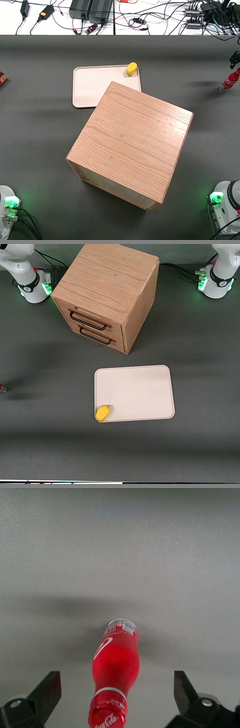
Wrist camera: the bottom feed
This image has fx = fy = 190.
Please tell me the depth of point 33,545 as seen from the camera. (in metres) 0.275 metres
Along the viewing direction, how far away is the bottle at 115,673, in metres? 0.166 metres
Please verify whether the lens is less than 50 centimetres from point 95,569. yes
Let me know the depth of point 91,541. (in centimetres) 27.1 centimetres
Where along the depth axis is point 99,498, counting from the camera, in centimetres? 25.9 centimetres
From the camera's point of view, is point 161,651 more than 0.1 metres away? yes
